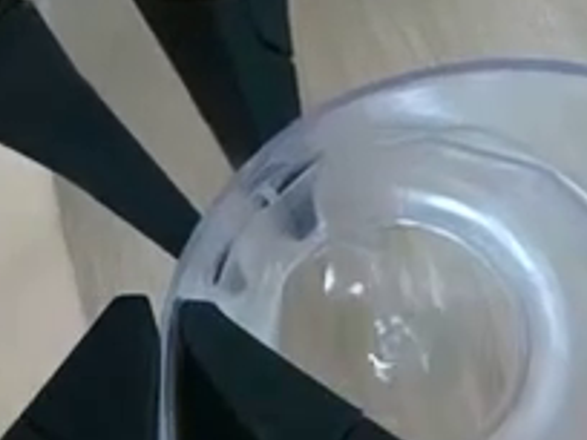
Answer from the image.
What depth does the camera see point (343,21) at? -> Maybe 37.0 centimeters.
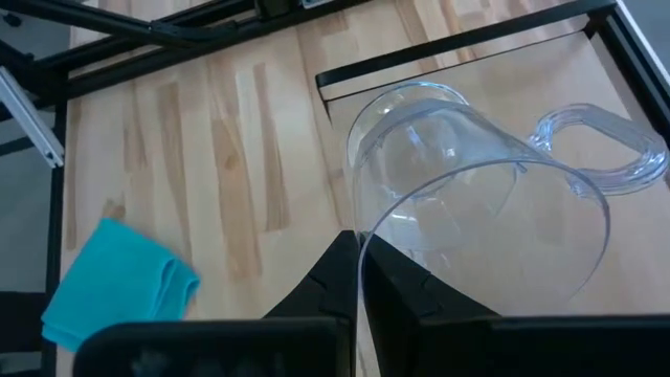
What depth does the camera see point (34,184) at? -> Maybe 48.8 centimeters.
